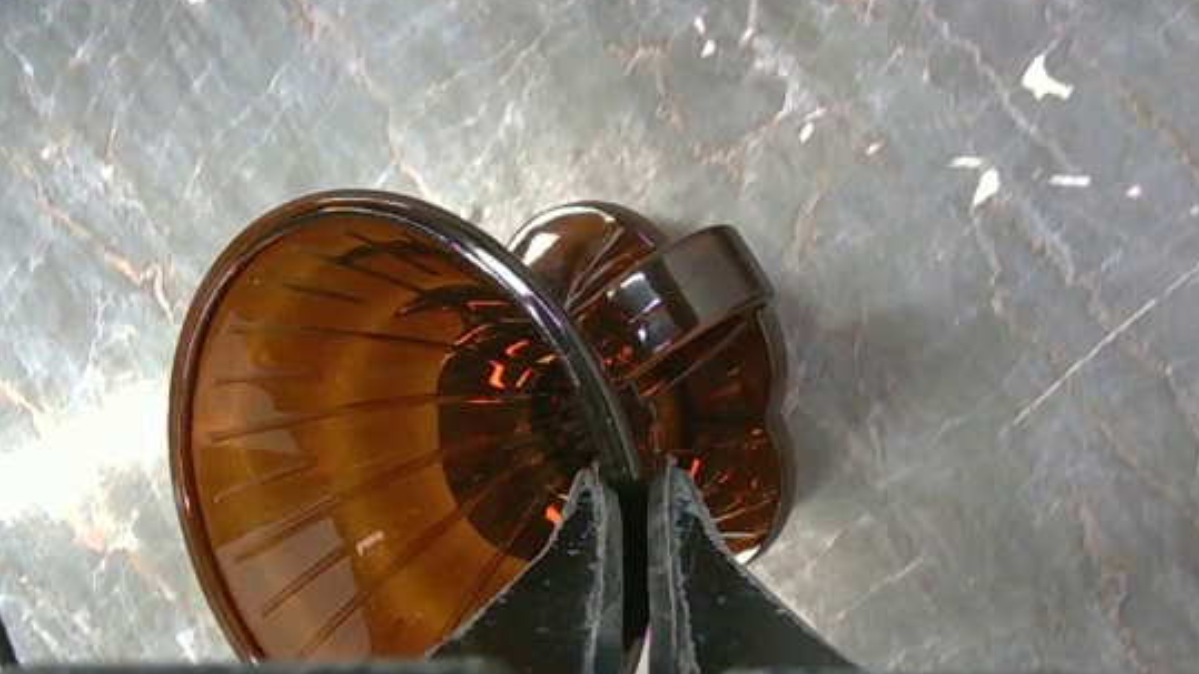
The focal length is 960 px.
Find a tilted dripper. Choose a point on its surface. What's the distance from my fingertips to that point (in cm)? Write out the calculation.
Where the fingertips would meet: pixel (641, 489), depth ≈ 15.0 cm
Tilted dripper: pixel (383, 423), depth ≈ 20.2 cm
Forward = object depth - fingertip depth = 20.2 - 15.0 = 5.2 cm
Right of the fingertips ≈ -5.5 cm
Down from the fingertips ≈ -0.8 cm
Total distance = √(forward² + right² + down²) = √(5.2² + (-5.5)² + (-0.8)²) = 7.6 cm
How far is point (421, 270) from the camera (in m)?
0.174
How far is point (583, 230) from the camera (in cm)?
20.7
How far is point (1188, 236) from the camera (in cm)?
20.3
